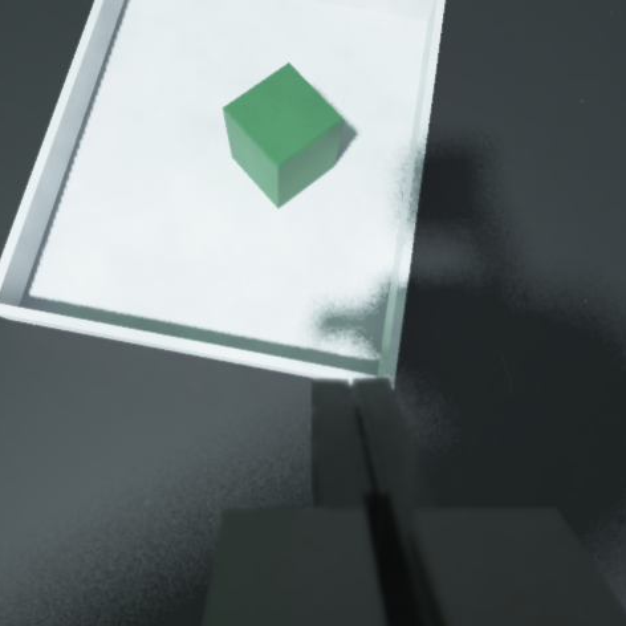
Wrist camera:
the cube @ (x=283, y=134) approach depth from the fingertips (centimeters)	11
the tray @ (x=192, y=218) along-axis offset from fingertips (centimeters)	13
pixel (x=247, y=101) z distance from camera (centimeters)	16
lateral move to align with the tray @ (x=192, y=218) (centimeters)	6 to the left
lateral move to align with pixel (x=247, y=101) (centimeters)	3 to the left
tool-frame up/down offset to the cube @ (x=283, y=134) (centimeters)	5 up
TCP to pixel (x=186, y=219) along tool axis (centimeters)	13
